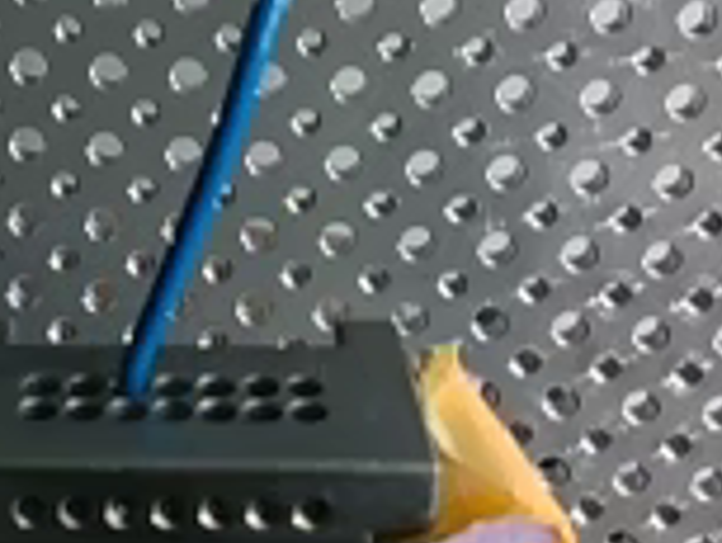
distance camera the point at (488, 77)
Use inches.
Approximately 13.9 in.
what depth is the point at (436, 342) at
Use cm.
It's about 37.4 cm away.
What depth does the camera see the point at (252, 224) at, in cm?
About 36.3 cm from the camera.
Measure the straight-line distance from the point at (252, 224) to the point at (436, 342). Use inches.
Around 2.2 in, point to point.
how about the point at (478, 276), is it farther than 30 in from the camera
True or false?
false
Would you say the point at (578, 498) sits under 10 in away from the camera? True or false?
false
